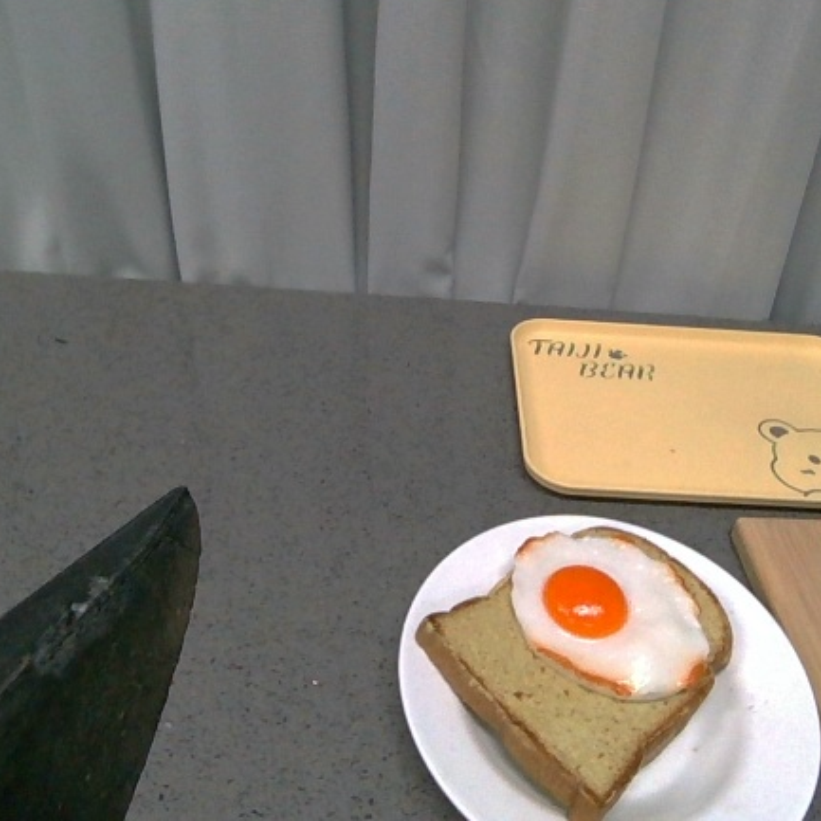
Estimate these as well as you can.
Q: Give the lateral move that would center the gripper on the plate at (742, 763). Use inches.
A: 5.0 inches to the right
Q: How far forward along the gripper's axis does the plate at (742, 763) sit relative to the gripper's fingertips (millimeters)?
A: About 128 millimeters
